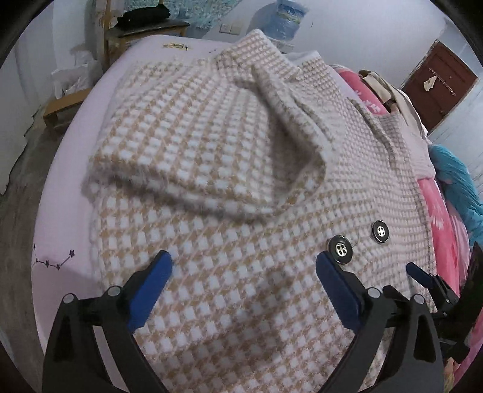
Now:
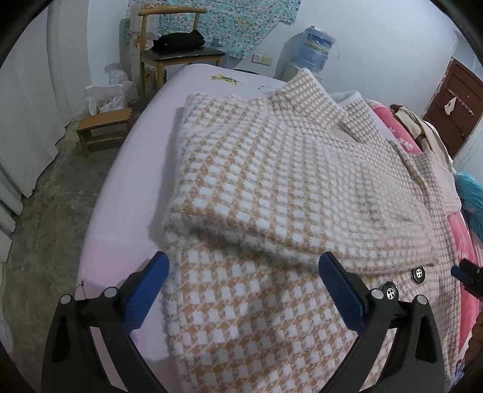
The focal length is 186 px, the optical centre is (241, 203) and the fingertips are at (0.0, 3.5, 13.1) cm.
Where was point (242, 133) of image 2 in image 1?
[167, 85]
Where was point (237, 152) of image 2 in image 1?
[155, 103]
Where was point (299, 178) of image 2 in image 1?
[219, 123]
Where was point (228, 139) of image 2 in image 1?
[150, 92]
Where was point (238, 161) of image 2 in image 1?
[154, 111]
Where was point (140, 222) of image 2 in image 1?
[76, 181]
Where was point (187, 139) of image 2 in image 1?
[117, 100]
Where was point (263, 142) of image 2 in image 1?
[189, 92]
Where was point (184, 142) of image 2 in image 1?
[111, 104]
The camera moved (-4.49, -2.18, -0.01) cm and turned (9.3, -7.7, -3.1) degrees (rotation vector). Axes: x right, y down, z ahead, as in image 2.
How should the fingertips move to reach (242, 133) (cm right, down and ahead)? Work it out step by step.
Match in image 1: (167, 85)
Lens distortion: too large to triangulate
Estimated depth ≈ 16.6 cm
Right of the camera ≈ 0.1 cm
Down from the camera ≈ -6.6 cm
From the fingertips = (right, down, depth) - fingertips = (0.1, -6.6, 16.6) - (0.0, 3.5, 13.1) = (0.1, -10.1, 3.5) cm
Would the fingertips close on that exact spot? no
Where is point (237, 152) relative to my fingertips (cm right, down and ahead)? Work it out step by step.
Match in image 1: (155, 103)
Lens distortion: too large to triangulate
Estimated depth ≈ 14.7 cm
Right of the camera ≈ -0.4 cm
Down from the camera ≈ -4.2 cm
From the fingertips = (right, down, depth) - fingertips = (-0.4, -4.2, 14.7) - (0.0, 3.5, 13.1) = (-0.4, -7.7, 1.6) cm
Would the fingertips close on that exact spot? no
